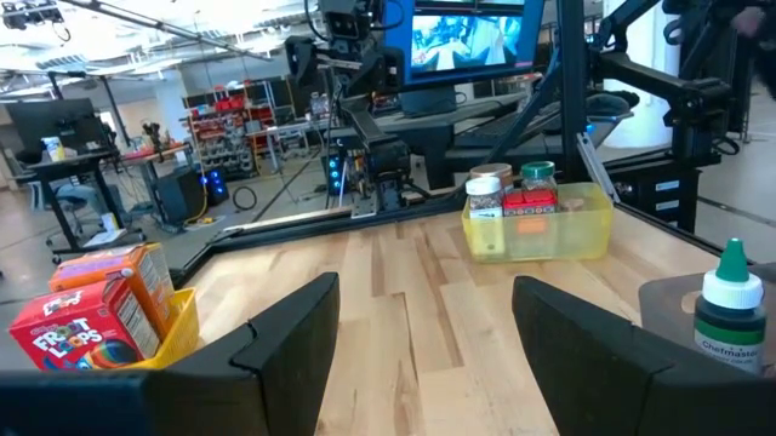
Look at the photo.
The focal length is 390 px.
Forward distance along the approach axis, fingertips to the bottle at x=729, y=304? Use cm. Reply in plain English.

The remaining forward travel before the fingers are even with the bottle at x=729, y=304 is 7.8 centimetres.

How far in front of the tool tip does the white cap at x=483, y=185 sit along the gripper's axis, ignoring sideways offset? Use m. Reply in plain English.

Projected onto the approach axis, the distance from the fingertips to the white cap at x=483, y=185 comes to 0.373 metres.

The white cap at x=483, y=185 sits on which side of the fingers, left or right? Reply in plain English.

To grasp the white cap at x=483, y=185, the jaws have to slide right.

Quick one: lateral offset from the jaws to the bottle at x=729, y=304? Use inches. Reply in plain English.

With respect to the gripper tips, the lateral displacement of the bottle at x=729, y=304 is 6.5 inches right.

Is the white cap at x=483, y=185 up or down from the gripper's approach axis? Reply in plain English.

To aim directly at the white cap at x=483, y=185, the end effector must shift, in its own frame, down.

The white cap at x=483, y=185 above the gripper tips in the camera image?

Yes.

